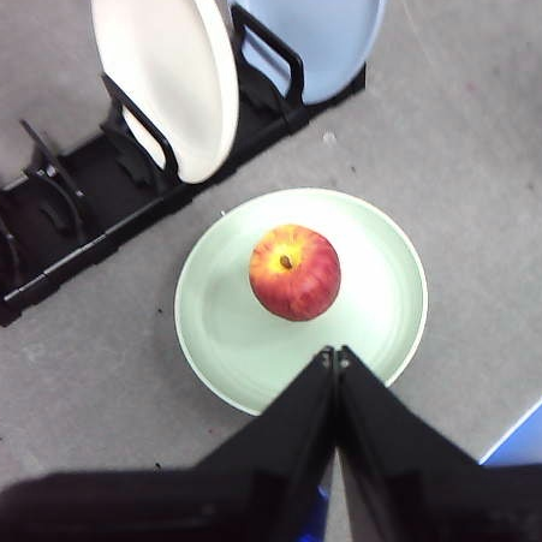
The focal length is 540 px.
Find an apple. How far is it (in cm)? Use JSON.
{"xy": [293, 262], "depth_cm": 40.1}
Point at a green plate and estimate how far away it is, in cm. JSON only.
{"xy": [245, 352], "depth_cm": 43.4}
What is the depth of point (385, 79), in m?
0.57
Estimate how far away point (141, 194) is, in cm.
50.0
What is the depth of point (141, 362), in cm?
43.8
